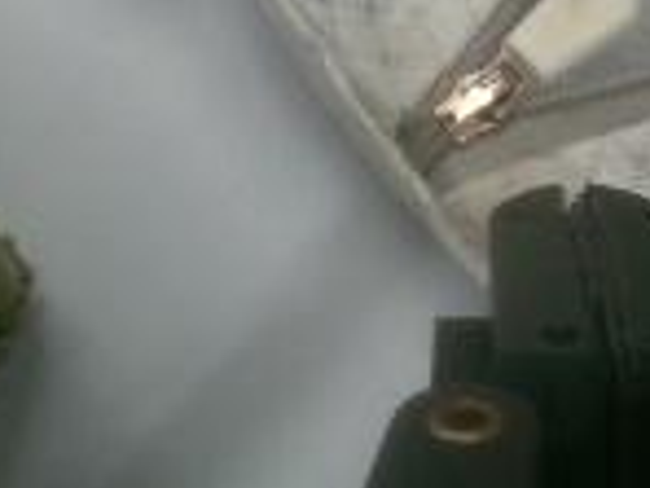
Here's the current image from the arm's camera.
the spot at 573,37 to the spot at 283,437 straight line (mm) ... 59
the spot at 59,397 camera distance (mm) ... 121
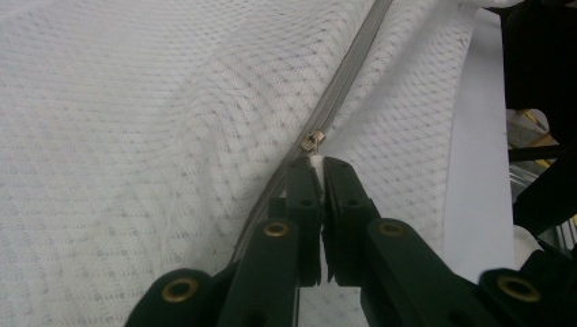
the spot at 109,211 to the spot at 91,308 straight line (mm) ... 35
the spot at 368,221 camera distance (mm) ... 73
